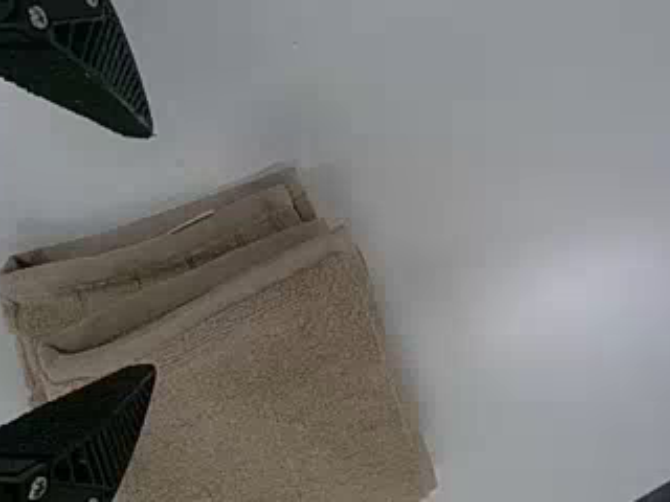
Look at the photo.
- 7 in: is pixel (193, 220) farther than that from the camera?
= Yes.
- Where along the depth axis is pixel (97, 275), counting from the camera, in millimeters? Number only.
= 235
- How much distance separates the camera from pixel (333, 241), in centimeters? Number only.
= 24.6
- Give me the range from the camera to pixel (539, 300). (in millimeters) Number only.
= 326
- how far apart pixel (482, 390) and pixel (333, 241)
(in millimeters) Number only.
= 177
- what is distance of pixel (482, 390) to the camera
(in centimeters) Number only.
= 33.4
